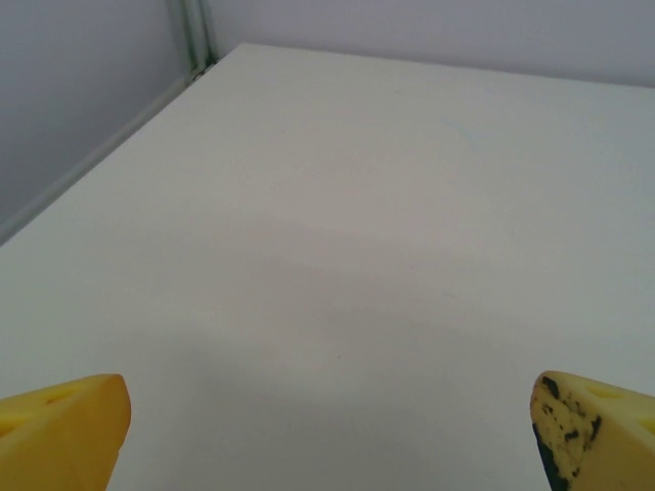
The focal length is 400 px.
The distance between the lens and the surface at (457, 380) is 17 centimeters.
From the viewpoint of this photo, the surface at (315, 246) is 23 centimeters away.
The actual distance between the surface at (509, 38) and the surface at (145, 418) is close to 43 centimeters.
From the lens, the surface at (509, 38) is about 38 centimeters away.
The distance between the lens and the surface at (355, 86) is 37 centimeters.
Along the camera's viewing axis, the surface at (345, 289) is 21 centimeters out.
